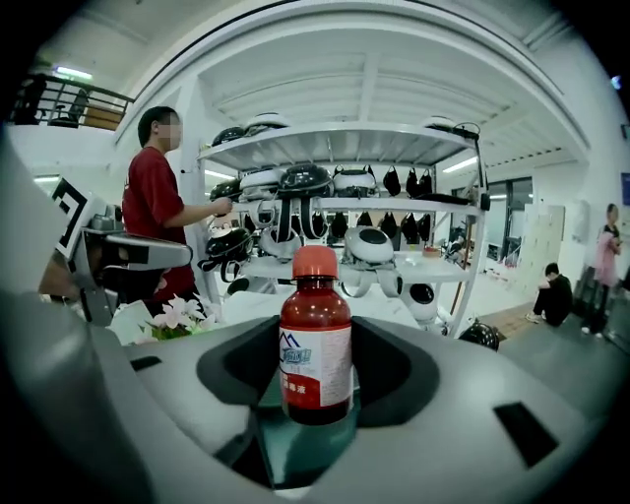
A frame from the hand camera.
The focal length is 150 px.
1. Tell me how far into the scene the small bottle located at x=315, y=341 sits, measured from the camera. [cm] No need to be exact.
9 centimeters
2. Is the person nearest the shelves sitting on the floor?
No, that person is standing up.
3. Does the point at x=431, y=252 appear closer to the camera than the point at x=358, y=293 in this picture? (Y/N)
N
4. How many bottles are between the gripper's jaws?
Just one.
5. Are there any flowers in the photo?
Yes, there are.
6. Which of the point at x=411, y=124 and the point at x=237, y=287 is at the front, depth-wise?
The point at x=237, y=287
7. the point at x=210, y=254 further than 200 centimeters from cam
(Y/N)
N
